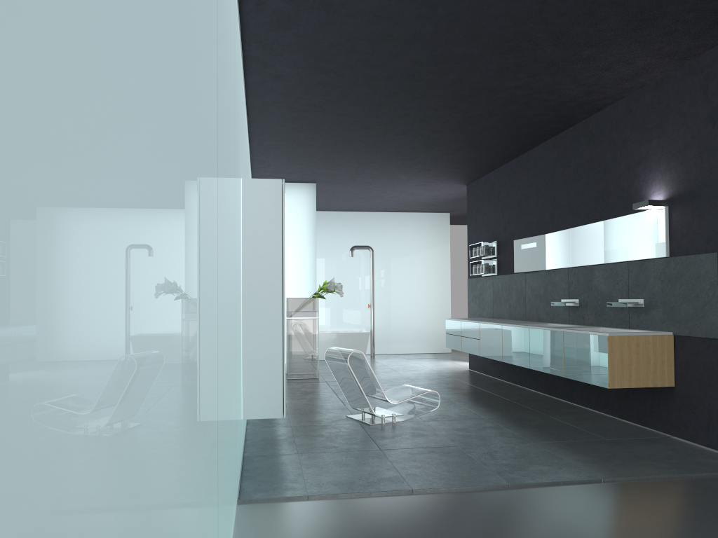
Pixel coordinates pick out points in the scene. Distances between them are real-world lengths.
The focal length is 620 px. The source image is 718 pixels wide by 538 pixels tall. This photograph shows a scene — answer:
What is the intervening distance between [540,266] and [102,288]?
30.1 feet

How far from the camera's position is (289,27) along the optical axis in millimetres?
5339

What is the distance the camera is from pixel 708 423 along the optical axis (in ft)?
19.4

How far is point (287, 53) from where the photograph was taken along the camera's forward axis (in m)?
5.90

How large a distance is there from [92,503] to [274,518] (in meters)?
3.78

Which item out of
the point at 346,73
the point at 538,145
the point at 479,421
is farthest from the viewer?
the point at 538,145

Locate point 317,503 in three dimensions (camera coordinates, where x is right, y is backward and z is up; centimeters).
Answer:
(-29, -447, -159)

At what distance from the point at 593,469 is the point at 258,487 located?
2.78m

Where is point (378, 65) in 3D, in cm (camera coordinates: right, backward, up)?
(19, -622, 217)

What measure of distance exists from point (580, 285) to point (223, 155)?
642cm

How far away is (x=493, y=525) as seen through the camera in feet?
13.2

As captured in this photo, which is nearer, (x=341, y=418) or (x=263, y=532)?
(x=263, y=532)

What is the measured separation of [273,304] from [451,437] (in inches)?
93.4

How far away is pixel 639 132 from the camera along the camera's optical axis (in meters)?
6.98

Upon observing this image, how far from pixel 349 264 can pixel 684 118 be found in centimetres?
1071

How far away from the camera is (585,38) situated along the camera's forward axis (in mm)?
5602

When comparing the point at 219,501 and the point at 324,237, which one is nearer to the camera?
the point at 219,501

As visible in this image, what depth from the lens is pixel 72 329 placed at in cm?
58

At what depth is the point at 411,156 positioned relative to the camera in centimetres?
1019

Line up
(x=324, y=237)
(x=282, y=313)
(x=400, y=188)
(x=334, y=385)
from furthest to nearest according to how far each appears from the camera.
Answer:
(x=324, y=237) > (x=400, y=188) > (x=334, y=385) > (x=282, y=313)

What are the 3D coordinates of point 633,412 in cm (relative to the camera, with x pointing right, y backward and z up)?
(314, -711, -149)

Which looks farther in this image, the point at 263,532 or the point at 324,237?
the point at 324,237

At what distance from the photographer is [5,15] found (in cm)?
43
